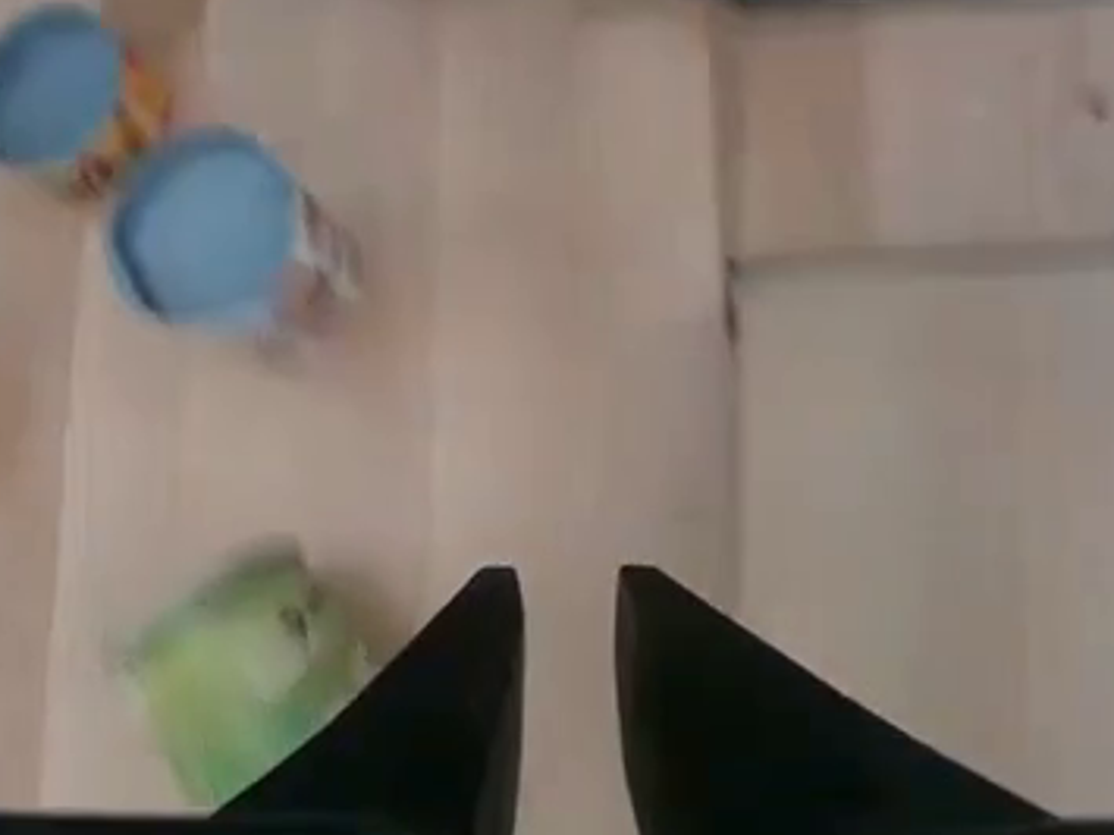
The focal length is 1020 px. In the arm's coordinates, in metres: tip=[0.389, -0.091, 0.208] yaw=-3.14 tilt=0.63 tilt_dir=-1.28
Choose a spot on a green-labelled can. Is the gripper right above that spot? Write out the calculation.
Green-labelled can: pixel (240, 676)
Where the gripper would land: (646, 660)
Gap right in the image ≈ -0.106 m
Gap up in the image ≈ -0.006 m
Image right, in the arm's axes = (cos(yaw), sin(yaw)) = (cos(-3.14), sin(-3.14)) = (-1.000, -0.002)
Image up, in the arm's axes = (-sin(yaw), cos(yaw)) = (0.002, -1.000)
Move = gap right × image right + gap up × image up = -0.106 × (-1.000, -0.002) + (-0.006) × (0.002, -1.000) = (0.106, 0.006) m
New position = tip + move = (0.389, -0.091) + (0.106, 0.006) = (0.495, -0.085) m
Distance to move = √(0.106² + 0.006²) = 0.106 m
Lined up (within 0.02 m)? 0.106 ≥ 0.02, so no
